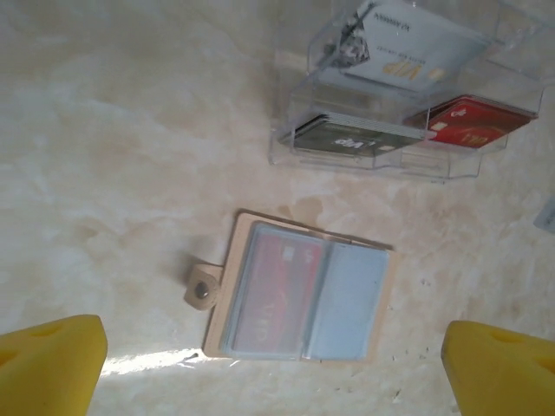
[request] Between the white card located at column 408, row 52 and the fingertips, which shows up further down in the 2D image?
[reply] In the 2D image, the fingertips appear further down.
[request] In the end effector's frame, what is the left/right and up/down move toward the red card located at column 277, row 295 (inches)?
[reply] Aligning the claw with the red card located at column 277, row 295 in the gripper frame takes 0.1 in right and 3.7 in down.
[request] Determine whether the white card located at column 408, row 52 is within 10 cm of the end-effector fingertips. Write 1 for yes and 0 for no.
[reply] 0
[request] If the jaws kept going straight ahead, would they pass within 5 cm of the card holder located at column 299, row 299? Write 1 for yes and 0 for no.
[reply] 0
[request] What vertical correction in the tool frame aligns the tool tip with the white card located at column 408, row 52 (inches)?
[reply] The up/down move of the end effector in its own frame that lines it up with the white card located at column 408, row 52 is 2.7 in up.
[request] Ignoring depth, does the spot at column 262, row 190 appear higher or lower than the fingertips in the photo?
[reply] In the photo, the spot at column 262, row 190 appears higher than the fingertips.
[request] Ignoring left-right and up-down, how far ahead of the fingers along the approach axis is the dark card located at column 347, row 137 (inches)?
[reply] Still 6.3 in.
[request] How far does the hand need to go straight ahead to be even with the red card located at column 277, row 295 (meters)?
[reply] The red card located at column 277, row 295: 0.130 m.
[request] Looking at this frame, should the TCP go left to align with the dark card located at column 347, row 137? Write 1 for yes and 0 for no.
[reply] 0
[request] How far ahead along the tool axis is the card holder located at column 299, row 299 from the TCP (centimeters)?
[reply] 13.5 cm or so.
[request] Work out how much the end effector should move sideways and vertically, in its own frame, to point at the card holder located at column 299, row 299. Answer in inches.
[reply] The gripper should go 0.8 in right and 4.0 in down.
